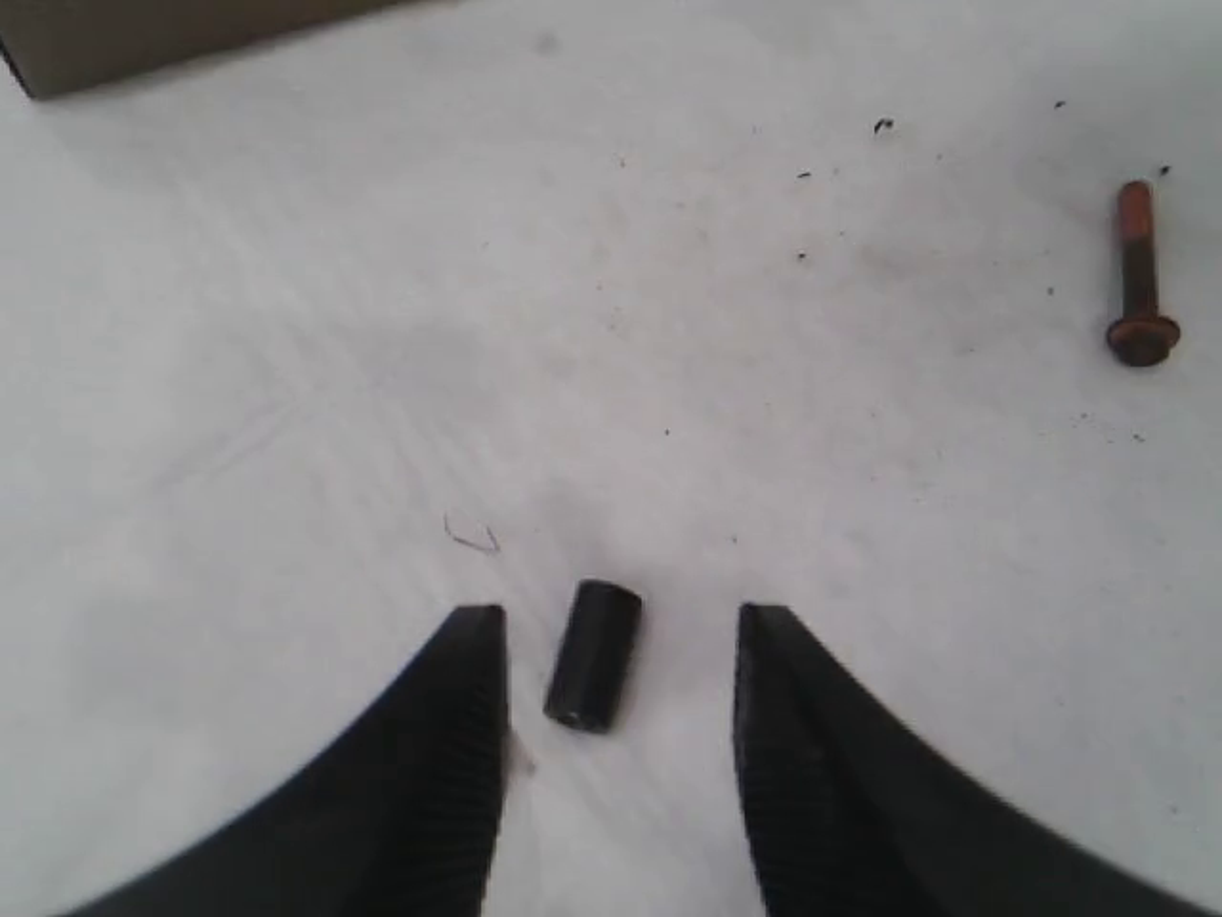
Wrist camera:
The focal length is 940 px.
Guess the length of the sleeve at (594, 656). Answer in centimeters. 3.7 cm
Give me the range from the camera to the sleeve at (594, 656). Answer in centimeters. 23.2 cm
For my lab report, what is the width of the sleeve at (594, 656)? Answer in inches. 0.7 in
